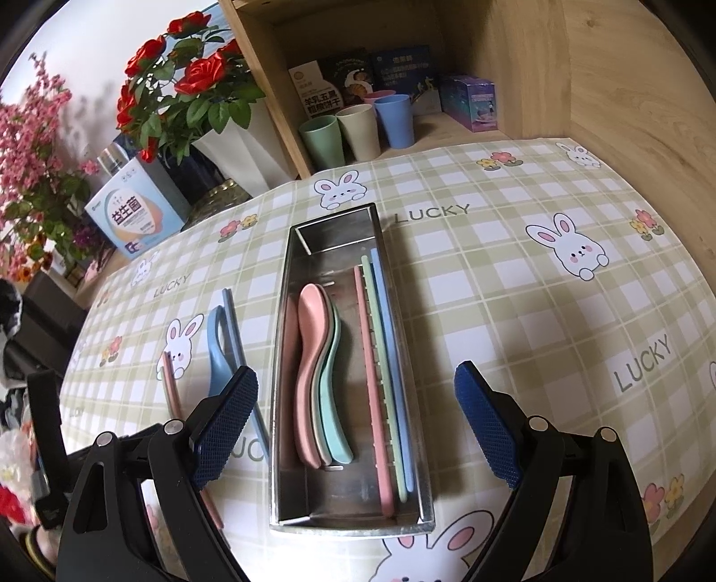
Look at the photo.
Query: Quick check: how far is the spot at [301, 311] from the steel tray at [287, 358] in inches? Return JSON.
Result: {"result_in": 2.0}
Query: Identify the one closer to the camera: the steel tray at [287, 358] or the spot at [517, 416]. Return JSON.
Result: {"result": "spot at [517, 416]"}
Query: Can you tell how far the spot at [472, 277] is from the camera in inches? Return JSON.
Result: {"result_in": 9.3}
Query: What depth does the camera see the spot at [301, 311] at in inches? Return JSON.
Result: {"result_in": 9.4}
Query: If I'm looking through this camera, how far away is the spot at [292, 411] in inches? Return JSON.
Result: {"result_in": 7.1}
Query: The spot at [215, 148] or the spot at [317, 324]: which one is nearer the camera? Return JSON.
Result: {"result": "spot at [317, 324]"}
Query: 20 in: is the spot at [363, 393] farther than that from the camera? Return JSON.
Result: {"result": false}
